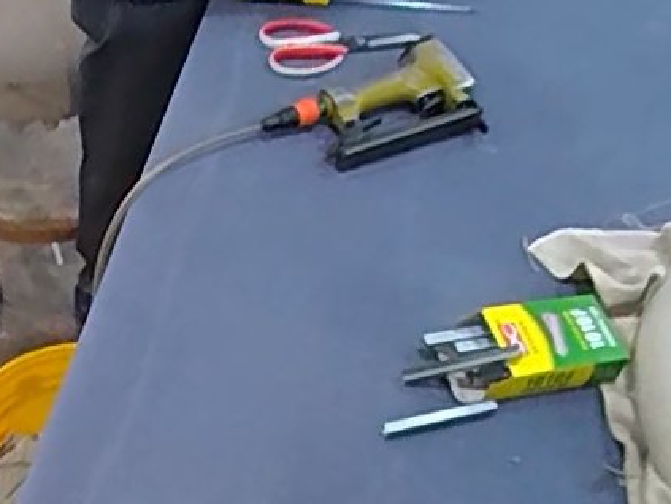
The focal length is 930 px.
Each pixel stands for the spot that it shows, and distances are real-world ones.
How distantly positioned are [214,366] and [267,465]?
100mm

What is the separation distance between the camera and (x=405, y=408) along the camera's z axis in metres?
0.807

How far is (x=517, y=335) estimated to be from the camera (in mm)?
835

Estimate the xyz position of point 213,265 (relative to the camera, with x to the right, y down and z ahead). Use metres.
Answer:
(-0.119, 0.013, 0.896)

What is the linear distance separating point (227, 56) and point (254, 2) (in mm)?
86

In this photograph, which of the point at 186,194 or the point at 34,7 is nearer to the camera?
the point at 186,194

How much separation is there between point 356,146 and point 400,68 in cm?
13.9

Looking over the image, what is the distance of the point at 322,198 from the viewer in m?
1.008

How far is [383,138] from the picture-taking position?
1.048 meters

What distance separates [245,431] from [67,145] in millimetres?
1256

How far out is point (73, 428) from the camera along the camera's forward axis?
73.9 centimetres

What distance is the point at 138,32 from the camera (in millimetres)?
1234

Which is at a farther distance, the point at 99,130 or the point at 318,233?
the point at 99,130

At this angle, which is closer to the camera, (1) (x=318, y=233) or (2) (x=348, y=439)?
(2) (x=348, y=439)

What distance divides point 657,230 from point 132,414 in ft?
1.802

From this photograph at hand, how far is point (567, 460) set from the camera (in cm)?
80.0

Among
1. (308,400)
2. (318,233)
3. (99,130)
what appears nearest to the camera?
(308,400)

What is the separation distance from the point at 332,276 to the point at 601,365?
263mm

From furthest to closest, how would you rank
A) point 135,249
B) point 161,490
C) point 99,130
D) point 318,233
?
point 99,130
point 318,233
point 135,249
point 161,490

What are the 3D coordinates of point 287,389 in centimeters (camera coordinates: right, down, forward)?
(-4.2, 11.9, 80.3)

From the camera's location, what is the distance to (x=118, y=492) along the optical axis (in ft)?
2.315

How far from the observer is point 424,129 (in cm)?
106.4

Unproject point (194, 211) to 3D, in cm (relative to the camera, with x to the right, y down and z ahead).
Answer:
(-14.6, -4.2, 94.7)
